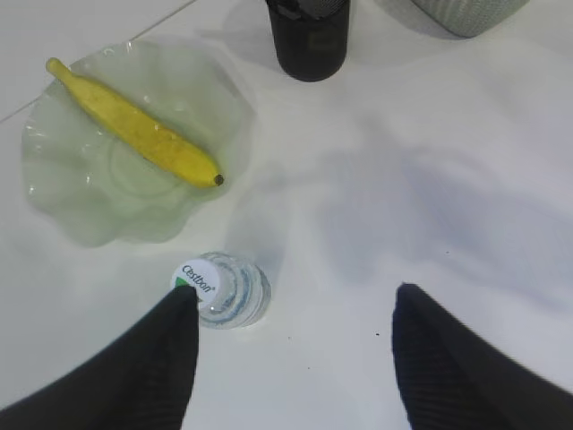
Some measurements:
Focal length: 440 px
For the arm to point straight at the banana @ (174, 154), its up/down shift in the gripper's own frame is 3.8 cm down.
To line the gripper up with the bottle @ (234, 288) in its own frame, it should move 3.8 cm left and 8.6 cm down.
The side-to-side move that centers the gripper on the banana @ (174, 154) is 11.3 cm left.
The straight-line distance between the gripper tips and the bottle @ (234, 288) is 17.8 cm.
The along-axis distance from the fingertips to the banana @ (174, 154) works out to 31.2 cm.
